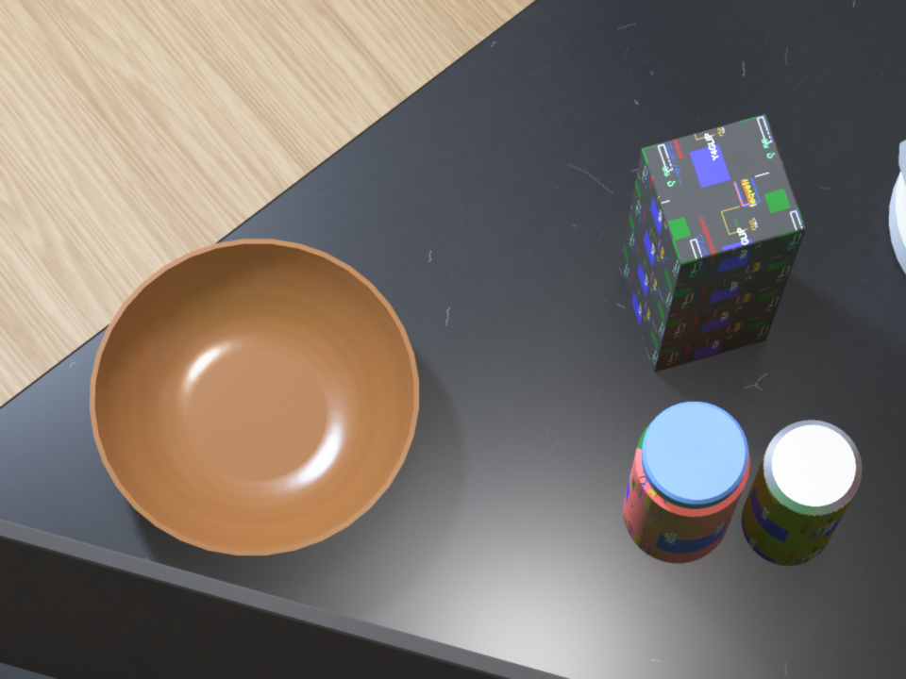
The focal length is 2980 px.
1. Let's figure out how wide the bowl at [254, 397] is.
approx. 0.19 meters
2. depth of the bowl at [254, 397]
approx. 1.75 meters
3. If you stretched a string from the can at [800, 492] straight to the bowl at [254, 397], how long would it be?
approx. 0.34 meters
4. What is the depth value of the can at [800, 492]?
approx. 1.60 meters
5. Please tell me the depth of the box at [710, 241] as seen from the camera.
approx. 1.57 meters
